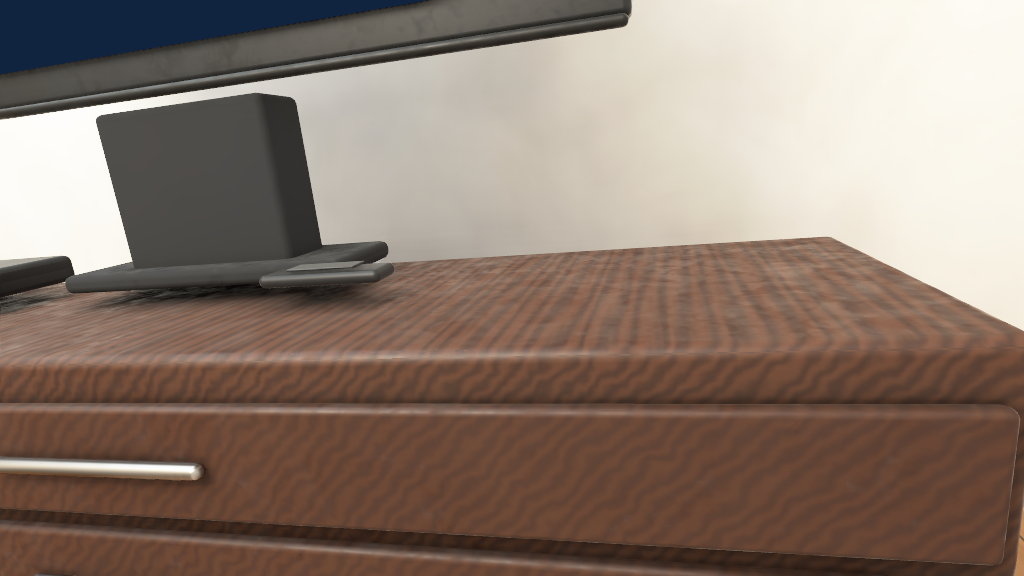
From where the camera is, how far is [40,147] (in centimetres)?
180.1

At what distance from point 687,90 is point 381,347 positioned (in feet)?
3.66

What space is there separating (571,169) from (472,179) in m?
0.27

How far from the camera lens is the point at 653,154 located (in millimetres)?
1415

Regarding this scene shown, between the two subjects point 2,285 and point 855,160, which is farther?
point 855,160

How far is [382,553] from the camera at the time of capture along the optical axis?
0.59m

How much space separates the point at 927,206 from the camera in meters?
1.32

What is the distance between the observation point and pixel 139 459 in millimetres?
627

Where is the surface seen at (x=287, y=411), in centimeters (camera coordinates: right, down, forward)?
(-22.9, 12.6, 57.0)

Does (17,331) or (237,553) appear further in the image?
(17,331)

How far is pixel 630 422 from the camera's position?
492mm

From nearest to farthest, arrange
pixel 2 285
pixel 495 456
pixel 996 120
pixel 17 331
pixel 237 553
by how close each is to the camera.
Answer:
pixel 495 456 < pixel 237 553 < pixel 17 331 < pixel 2 285 < pixel 996 120

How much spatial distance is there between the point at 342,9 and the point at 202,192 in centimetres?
35.4

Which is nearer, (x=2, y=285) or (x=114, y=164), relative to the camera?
(x=114, y=164)

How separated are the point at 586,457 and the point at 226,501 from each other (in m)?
0.41

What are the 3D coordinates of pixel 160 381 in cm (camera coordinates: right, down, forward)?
(-39.0, 10.4, 61.9)

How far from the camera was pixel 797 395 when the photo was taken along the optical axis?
0.47 metres

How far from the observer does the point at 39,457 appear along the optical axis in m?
0.66

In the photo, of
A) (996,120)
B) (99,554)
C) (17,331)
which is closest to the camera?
(99,554)

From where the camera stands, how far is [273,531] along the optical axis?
0.64m

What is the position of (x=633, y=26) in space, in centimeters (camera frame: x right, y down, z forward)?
(29.4, -63.4, 135.2)

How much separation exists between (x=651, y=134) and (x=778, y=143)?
0.987 feet

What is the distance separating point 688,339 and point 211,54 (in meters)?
0.77
